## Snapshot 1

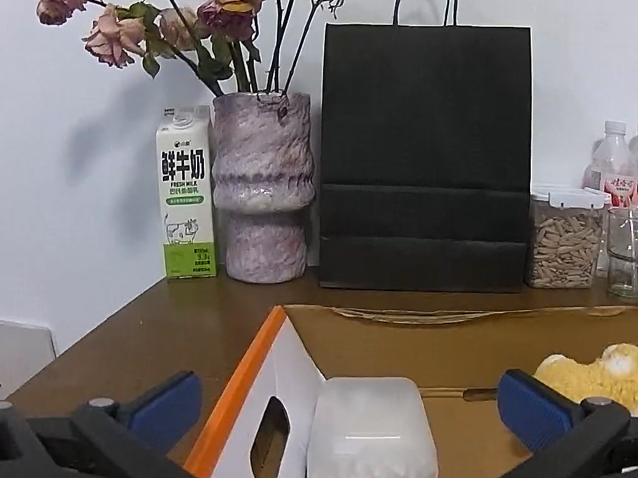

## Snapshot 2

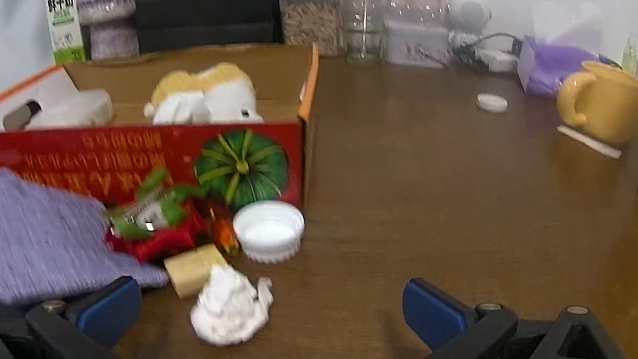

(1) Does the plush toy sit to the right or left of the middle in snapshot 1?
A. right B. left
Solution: A. right
